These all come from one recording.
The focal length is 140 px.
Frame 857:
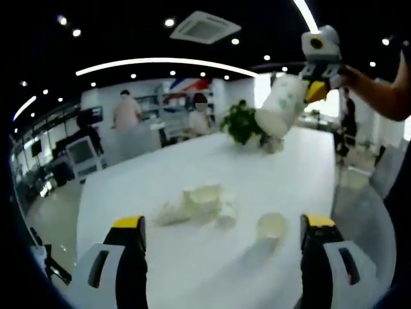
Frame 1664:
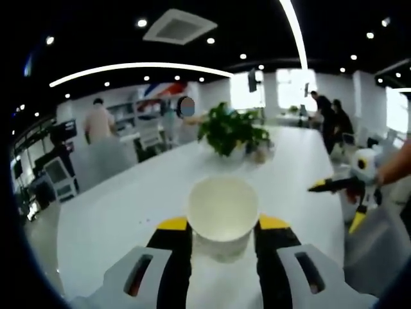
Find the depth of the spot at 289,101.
460.1 centimeters
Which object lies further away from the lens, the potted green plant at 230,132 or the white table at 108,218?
the potted green plant
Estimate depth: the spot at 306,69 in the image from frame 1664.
358.9 centimeters
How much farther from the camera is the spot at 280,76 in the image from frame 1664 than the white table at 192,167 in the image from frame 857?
366.3 centimeters
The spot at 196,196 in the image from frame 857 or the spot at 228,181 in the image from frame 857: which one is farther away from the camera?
the spot at 228,181 in the image from frame 857
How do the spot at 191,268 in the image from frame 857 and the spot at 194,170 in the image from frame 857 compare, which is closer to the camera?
the spot at 191,268 in the image from frame 857
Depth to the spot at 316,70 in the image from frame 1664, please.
342.0 centimeters
